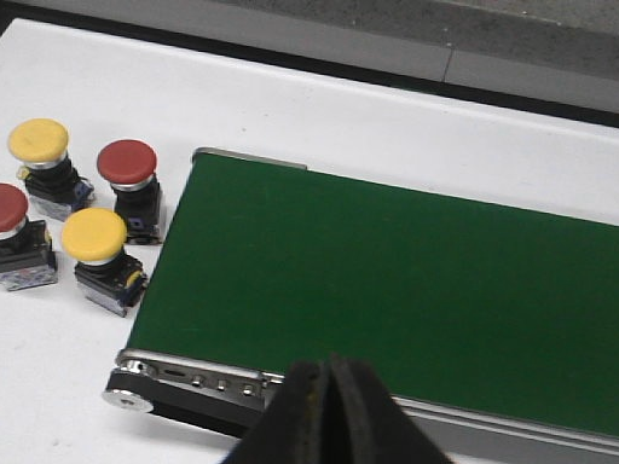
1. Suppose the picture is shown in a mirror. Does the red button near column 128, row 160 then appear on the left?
No.
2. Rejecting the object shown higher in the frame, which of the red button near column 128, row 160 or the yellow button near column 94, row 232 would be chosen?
The yellow button.
